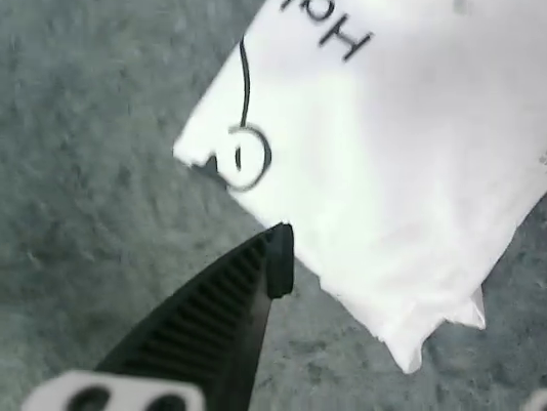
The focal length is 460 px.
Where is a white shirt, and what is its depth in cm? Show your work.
Location: (432, 145)
Edge pixels: (258, 12), (541, 197)
Span in the image = √((541 - 258)² + (197 - 12)²) = 338 px
Real span ≈ 16.0 cm
Depth = focal length · real span / span in the image = 460 · 16.0 / 338 = 21.8 cm
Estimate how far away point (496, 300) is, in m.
0.21
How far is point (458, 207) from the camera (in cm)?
21.0
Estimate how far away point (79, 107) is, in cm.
25.3
